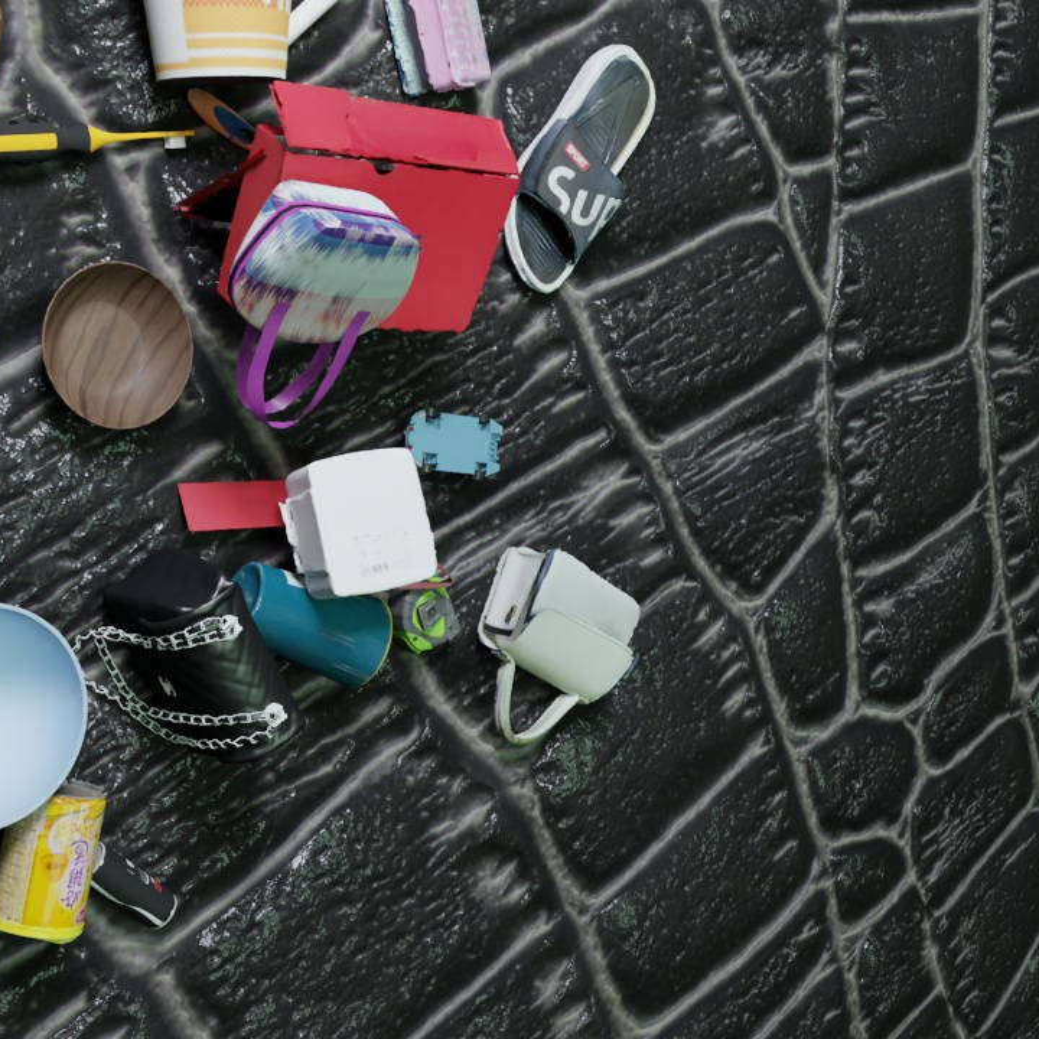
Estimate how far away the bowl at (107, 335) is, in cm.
95.9
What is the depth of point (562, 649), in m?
1.189
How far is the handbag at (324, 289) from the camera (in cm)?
92.2
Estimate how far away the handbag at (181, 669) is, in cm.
96.3
